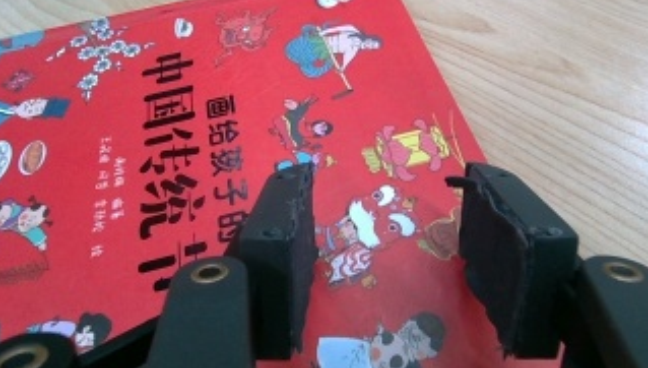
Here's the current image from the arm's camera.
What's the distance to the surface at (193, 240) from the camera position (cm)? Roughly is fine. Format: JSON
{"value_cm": 12}
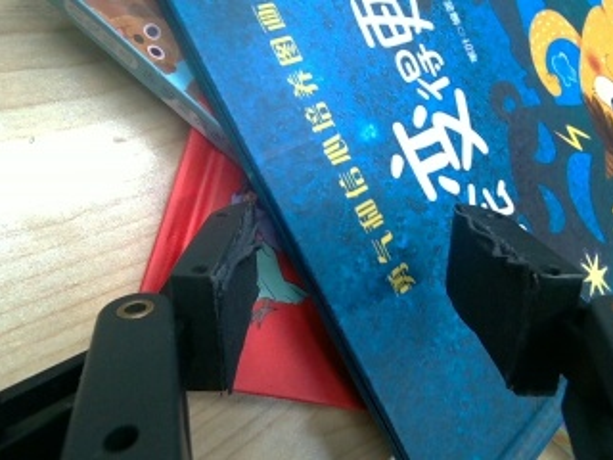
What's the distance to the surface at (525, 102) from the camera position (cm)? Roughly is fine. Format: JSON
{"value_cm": 17}
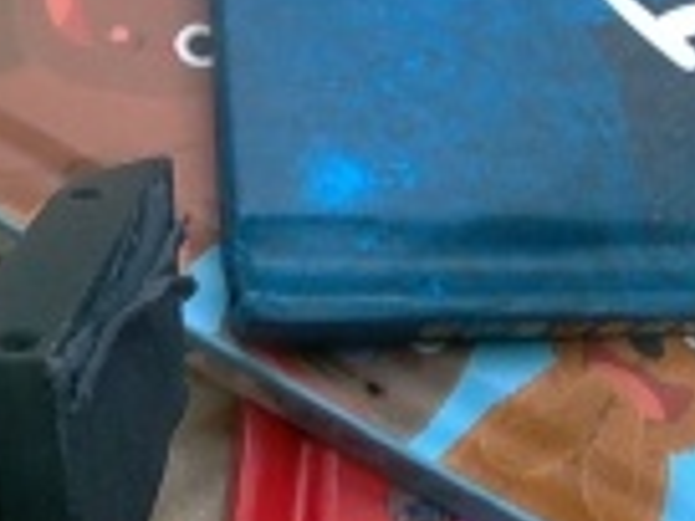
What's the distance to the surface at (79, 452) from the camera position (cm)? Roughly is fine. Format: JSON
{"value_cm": 7}
